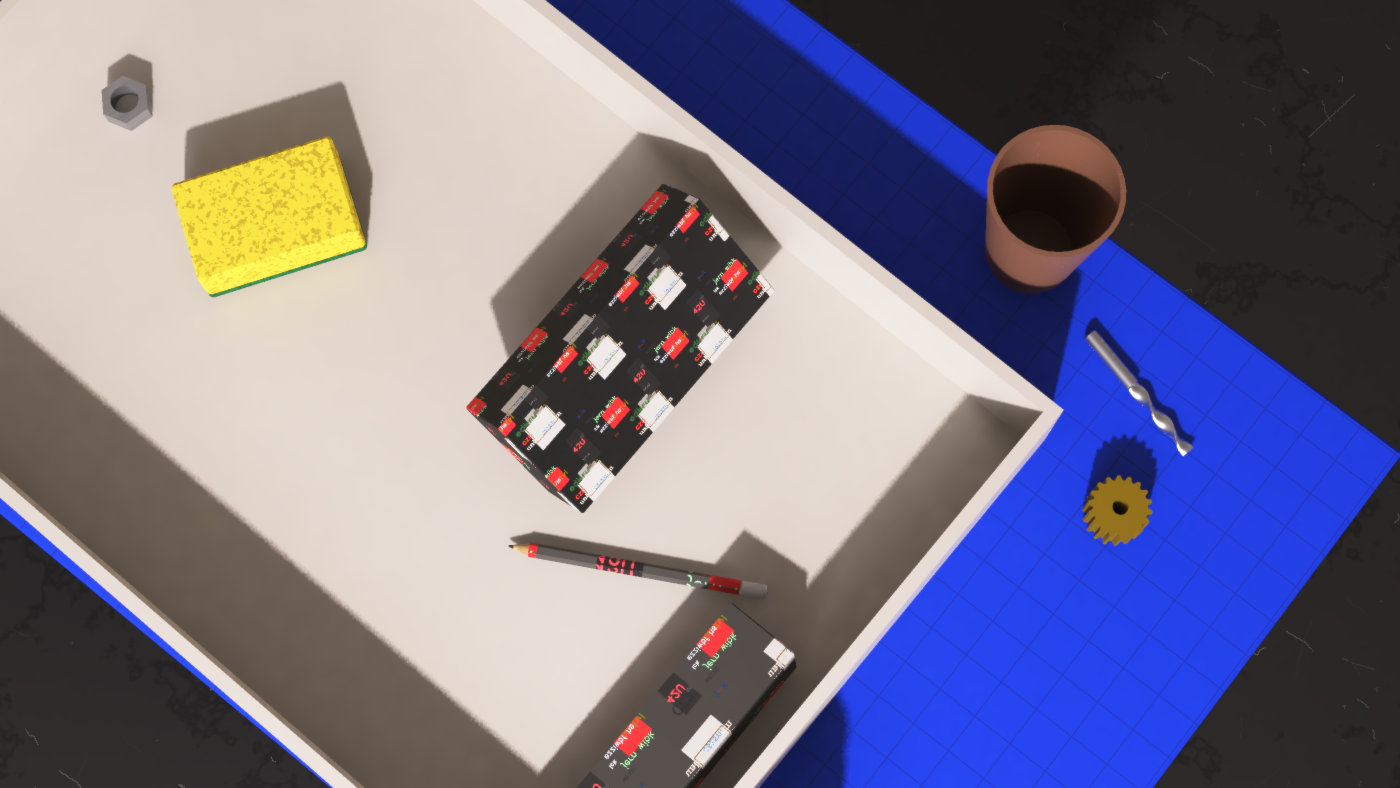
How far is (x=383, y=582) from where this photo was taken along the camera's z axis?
1350mm

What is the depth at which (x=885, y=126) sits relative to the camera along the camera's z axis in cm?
141.3

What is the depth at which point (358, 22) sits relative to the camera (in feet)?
4.680

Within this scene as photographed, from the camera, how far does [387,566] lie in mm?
1352

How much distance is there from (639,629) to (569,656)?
0.041 meters

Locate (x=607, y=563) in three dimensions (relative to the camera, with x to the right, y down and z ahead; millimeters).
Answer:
(-51, 94, 1344)

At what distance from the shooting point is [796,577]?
1.349m

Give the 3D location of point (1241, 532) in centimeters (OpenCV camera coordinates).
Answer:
(30.4, 7.8, 135.7)

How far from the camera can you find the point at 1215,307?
7.547 ft

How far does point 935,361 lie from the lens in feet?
4.480

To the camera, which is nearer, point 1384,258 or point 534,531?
point 534,531

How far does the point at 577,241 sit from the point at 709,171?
88mm

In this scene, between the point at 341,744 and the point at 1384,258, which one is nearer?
the point at 341,744

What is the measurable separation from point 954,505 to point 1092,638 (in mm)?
106

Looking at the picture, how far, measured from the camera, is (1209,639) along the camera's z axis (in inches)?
52.90

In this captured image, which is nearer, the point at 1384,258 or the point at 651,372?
the point at 651,372

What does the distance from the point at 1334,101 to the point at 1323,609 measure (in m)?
0.497
